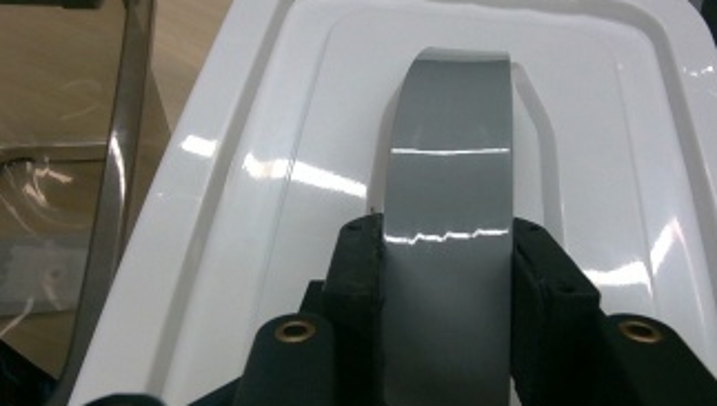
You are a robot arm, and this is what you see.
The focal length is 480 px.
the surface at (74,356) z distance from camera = 15.0cm
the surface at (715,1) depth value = 152.8cm
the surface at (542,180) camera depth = 13.4cm
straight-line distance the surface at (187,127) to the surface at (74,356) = 7.9cm
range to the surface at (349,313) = 6.9cm
